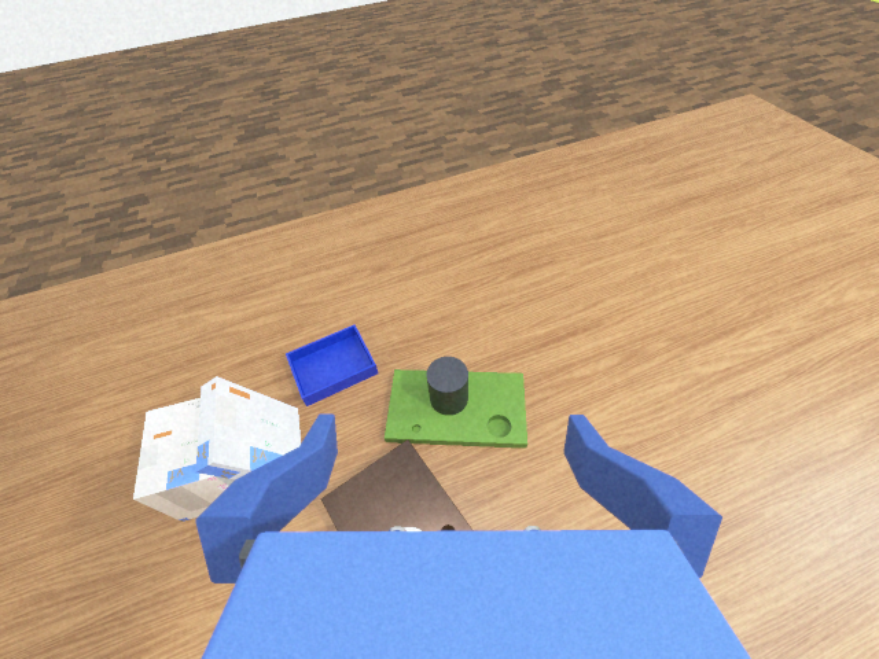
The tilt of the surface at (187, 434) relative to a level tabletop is 0°.
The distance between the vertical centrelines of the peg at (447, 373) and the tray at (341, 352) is 14 centimeters.
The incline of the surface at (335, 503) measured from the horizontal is 0°.
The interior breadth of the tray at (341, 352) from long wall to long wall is 6 centimeters.
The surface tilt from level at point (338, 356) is 0°.
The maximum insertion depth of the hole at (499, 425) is 1 centimeter.
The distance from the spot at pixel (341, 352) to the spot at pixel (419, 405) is 12 centimeters.
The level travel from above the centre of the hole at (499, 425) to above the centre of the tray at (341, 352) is 20 centimeters.
